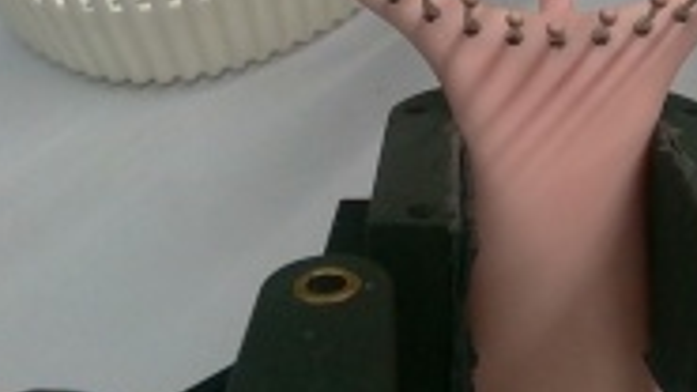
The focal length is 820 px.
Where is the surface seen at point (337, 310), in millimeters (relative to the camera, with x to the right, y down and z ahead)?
(-1, 9, 71)

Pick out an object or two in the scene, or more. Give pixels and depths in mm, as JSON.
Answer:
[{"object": "handle", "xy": [555, 220], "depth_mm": 85}]

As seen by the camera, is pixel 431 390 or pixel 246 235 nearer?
pixel 431 390

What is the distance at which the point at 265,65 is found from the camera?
25.8 centimetres

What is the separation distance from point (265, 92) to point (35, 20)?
67 millimetres

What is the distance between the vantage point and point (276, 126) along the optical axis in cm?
24.1

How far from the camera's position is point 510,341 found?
0.088 metres

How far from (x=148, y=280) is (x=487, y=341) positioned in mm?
139

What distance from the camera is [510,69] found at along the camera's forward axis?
81 mm

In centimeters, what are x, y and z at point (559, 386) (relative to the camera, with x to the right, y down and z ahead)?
(2.2, 2.0, 8.6)

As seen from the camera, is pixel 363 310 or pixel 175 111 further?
pixel 175 111

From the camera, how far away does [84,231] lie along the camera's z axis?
8.89 inches

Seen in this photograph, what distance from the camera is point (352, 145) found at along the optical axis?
23.3 cm

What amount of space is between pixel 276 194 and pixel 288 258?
21mm

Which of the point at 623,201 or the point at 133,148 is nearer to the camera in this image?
the point at 623,201

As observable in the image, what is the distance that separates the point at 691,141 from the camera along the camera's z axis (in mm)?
84

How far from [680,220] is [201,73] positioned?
0.194 meters

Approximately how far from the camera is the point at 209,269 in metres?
0.213
